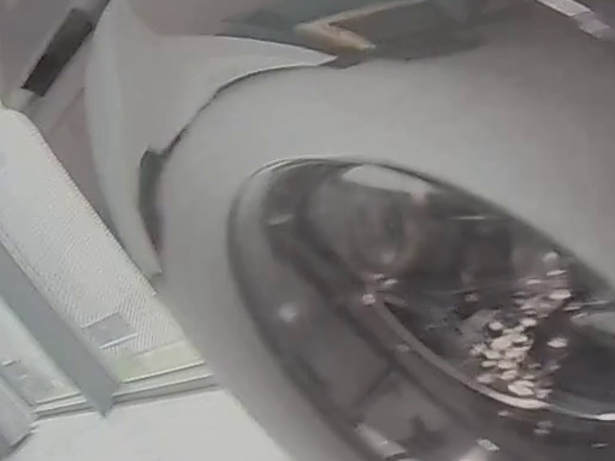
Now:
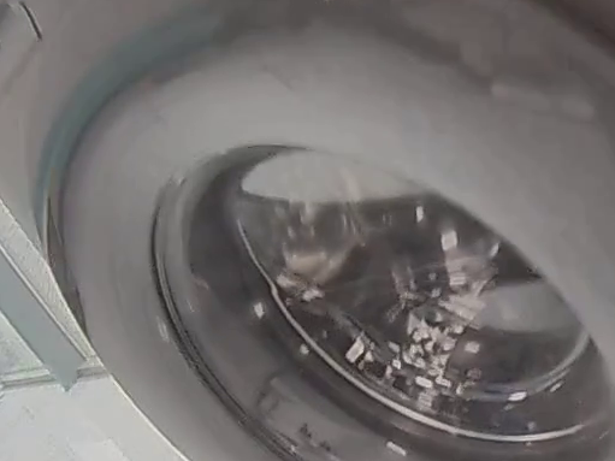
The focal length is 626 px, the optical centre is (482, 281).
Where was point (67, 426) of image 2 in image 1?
[104, 454]
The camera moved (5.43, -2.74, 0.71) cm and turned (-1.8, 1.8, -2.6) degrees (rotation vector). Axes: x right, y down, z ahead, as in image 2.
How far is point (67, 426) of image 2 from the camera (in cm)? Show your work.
In image 1: (104, 454)
Lens distortion: too large to triangulate
Depth by eye: about 197.9 cm
